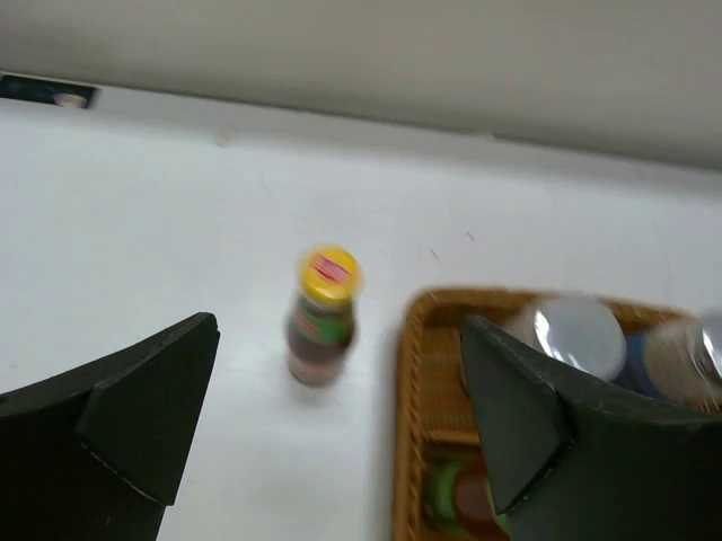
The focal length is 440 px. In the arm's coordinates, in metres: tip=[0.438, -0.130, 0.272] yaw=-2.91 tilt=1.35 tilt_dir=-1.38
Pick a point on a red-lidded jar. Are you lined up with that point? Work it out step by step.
Red-lidded jar: pixel (322, 326)
Going straight down, the gripper lands at: (301, 428)
Offset right in the image ≈ 0.004 m
Offset up in the image ≈ 0.040 m
Image right, in the arm's axes = (cos(yaw), sin(yaw)) = (cos(-2.91), sin(-2.91)) = (-0.973, -0.230)
Image up, in the arm's axes = (-sin(yaw), cos(yaw)) = (0.230, -0.973)
Move = offset right × image right + offset up × image up = 0.004 × (-0.973, -0.230) + 0.040 × (0.230, -0.973) = (0.005, -0.040) m
Goal = tip + move = (0.438, -0.130) + (0.005, -0.040) = (0.443, -0.170) m
Distance to move = √(0.005² + (-0.040)²) = 0.040 m
Lined up (within 0.02 m)? 0.040 ≥ 0.02, so no
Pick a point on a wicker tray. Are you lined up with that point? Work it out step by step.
Wicker tray: pixel (434, 416)
Going straight down, the gripper lands at: (301, 428)
Offset right in the image ≈ 0.117 m
Offset up in the image ≈ 0.012 m
Image right, in the arm's axes = (cos(yaw), sin(yaw)) = (cos(-2.91), sin(-2.91)) = (-0.973, -0.230)
Image up, in the arm's axes = (-sin(yaw), cos(yaw)) = (0.230, -0.973)
Move = offset right × image right + offset up × image up = 0.117 × (-0.973, -0.230) + 0.012 × (0.230, -0.973) = (-0.111, -0.039) m
Goal = tip + move = (0.438, -0.130) + (-0.111, -0.039) = (0.327, -0.169) m
Distance to move = √((-0.111)² + (-0.039)²) = 0.118 m
Lined up (within 0.02 m)? 0.118 ≥ 0.02, so no
